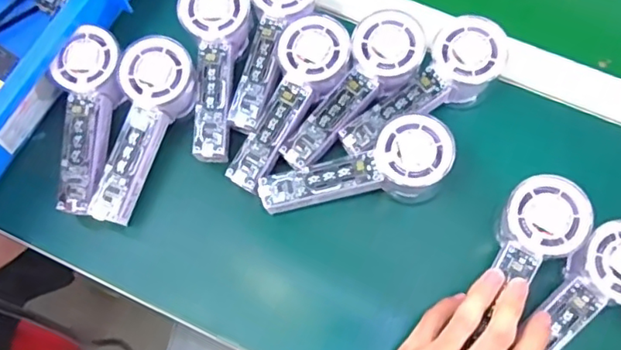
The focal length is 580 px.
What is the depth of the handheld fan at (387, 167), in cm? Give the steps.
Opposite edges: (267, 212), (450, 131)
True span ≈ 15.4 cm
Span in pixels = sqrt((450 - 267)^2 + (212 - 131)^2) = 200 px
Depth = focal length * true span / span in pixels = 580 * 15.4 / 200 = 44.7 cm
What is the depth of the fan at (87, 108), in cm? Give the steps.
Opposite edges: (75, 30), (85, 215)
True span ≈ 14.9 cm
Span in pixels = sqrt((85 - 75)^2 + (215 - 30)^2) = 185 px
Depth = focal length * true span / span in pixels = 580 * 14.9 / 185 = 46.7 cm
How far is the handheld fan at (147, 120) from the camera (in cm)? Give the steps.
Opposite edges: (166, 36), (126, 226)
True span ≈ 15.6 cm
Span in pixels = sqrt((166 - 126)^2 + (226 - 36)^2) = 194 px
Depth = focal length * true span / span in pixels = 580 * 15.6 / 194 = 46.6 cm
